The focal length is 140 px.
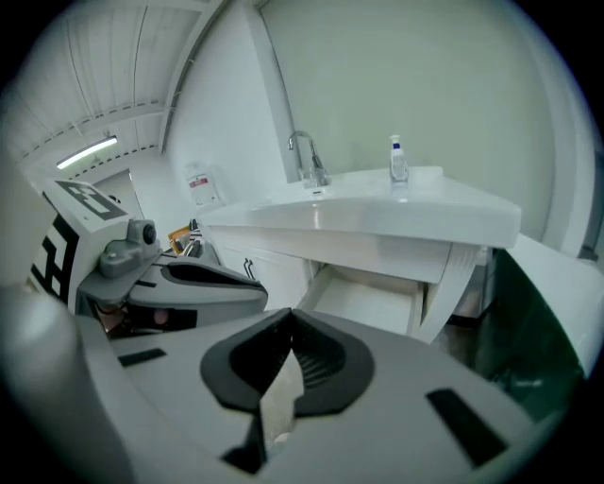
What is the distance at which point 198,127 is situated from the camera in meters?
1.163

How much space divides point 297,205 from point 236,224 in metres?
0.255

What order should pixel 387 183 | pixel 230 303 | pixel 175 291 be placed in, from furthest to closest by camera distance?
pixel 387 183
pixel 230 303
pixel 175 291

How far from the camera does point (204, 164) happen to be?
4.241ft

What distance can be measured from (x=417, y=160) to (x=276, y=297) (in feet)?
2.965

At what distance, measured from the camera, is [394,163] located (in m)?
0.407

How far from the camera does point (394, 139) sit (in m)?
0.375

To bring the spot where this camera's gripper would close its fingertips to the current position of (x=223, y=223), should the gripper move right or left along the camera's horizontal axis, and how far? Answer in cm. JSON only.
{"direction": "left", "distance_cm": 26.6}

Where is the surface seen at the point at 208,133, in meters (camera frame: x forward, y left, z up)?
(1.109, 0.919, 1.103)

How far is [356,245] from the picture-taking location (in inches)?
9.48

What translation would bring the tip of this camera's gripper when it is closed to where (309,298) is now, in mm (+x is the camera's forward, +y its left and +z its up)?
(252, -37, -96)

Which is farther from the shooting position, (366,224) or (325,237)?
(325,237)

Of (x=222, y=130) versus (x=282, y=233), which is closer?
(x=282, y=233)

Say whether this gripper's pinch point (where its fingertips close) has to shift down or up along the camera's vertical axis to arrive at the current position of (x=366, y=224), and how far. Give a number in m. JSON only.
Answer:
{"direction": "up", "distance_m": 0.077}

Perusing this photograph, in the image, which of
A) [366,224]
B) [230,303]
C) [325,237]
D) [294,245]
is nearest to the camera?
[230,303]

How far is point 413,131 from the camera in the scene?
1.484 feet

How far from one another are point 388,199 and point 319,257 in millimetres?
189

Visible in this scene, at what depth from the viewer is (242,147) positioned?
3.047 ft

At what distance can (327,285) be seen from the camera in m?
0.402

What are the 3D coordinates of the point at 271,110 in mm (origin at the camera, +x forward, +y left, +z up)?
(658, 156, 775)

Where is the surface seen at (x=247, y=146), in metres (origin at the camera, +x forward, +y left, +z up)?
(0.893, 0.363, 0.685)

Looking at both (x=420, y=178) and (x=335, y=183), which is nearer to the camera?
(x=420, y=178)

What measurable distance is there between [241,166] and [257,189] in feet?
0.826

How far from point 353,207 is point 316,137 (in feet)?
2.635

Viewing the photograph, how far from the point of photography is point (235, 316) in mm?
103

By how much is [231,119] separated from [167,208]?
3288mm

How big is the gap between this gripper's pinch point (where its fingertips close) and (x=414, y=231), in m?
0.175
